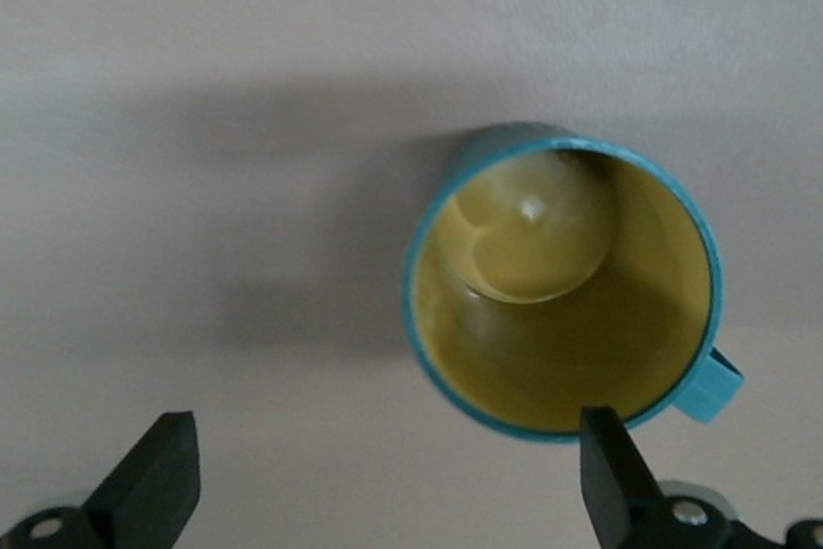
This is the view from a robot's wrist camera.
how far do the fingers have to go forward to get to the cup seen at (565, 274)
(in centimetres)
9.6

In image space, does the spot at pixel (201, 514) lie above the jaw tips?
no

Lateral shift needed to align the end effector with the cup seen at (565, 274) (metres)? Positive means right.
0.064

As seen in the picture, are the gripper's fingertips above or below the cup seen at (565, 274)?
below

